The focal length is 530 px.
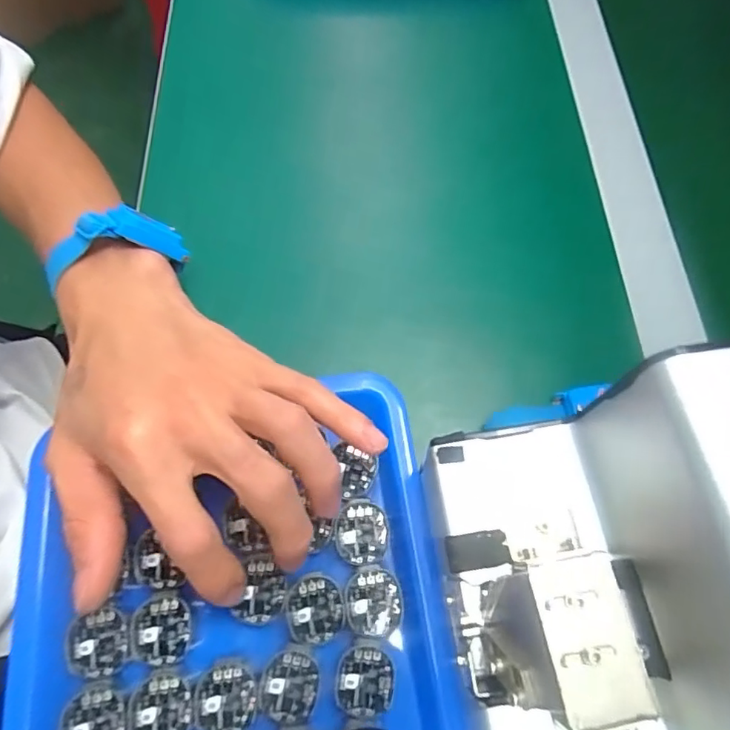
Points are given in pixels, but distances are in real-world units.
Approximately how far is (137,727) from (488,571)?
0.16m

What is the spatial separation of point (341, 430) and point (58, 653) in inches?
5.95

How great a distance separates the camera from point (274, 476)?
195 mm

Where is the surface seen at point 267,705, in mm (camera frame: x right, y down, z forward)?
(-39, 138, 228)

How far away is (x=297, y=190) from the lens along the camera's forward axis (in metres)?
0.57

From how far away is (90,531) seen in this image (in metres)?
0.21

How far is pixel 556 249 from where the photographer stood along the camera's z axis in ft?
1.77

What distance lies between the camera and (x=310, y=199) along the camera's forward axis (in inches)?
22.81

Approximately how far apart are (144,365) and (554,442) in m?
0.16

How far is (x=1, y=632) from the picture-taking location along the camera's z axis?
402 mm

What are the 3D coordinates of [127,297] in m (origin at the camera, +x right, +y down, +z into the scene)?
(-0.108, -0.031, 0.246)

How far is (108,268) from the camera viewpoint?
257mm

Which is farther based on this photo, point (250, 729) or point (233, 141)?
point (233, 141)

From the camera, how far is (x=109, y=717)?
8.92 inches

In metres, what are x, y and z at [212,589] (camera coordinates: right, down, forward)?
(-0.059, 0.087, 0.216)

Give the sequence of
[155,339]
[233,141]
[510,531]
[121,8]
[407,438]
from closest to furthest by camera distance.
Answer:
[510,531] → [155,339] → [407,438] → [233,141] → [121,8]

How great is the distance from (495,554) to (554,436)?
4.7 cm

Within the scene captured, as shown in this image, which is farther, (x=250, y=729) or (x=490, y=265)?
(x=490, y=265)

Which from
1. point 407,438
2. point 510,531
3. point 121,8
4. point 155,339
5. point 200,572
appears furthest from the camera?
point 121,8

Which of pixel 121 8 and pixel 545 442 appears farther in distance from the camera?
pixel 121 8

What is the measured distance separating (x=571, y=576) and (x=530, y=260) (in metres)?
0.46

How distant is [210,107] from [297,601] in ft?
1.53

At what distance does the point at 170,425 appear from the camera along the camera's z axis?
0.20 metres
